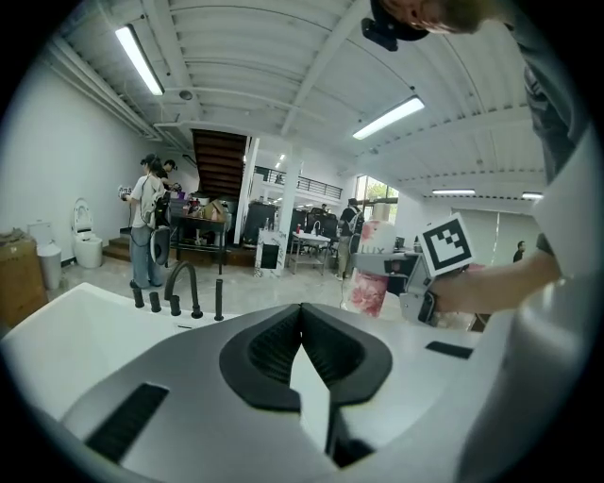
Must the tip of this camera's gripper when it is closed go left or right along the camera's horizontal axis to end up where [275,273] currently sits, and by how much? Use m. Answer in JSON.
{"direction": "left", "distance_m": 0.498}

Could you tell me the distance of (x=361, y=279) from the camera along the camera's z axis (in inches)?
9.86

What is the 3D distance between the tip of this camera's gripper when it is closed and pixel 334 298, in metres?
2.276

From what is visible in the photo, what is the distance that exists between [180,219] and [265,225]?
4.804ft

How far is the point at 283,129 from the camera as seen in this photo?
7.621 ft

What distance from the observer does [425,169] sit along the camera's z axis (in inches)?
110.47

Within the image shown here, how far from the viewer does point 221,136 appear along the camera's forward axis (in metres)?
2.517

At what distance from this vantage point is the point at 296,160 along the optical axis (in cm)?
275.6

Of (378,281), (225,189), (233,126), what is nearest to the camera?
(378,281)

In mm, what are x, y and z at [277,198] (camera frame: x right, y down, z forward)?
(-1497, -2470, 8473)

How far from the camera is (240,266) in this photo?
2.660 metres

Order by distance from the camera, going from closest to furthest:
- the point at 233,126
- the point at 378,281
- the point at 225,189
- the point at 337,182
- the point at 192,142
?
the point at 378,281 < the point at 233,126 < the point at 192,142 < the point at 225,189 < the point at 337,182

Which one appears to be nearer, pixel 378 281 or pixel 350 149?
pixel 378 281

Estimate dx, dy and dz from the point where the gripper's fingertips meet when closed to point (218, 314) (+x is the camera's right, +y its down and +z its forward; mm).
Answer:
(-385, 289, 433)

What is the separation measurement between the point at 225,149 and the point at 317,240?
10.194 feet

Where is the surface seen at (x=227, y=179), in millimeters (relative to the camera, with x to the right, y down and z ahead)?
(-2112, -1681, 3608)

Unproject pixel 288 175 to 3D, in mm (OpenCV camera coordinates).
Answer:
(-286, -1282, 2751)

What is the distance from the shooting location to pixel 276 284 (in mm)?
2270

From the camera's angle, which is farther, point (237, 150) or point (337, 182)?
point (337, 182)

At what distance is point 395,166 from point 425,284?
4335mm

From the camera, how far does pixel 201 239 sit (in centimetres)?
237.0

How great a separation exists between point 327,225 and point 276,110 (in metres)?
3.052

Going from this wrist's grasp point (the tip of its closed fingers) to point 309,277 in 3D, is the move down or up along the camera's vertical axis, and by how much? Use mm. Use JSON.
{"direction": "down", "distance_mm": 730}

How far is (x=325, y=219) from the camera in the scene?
363.2 centimetres

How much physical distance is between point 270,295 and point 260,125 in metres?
3.063

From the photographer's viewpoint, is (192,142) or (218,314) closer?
(218,314)

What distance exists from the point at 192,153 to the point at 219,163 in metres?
1.464
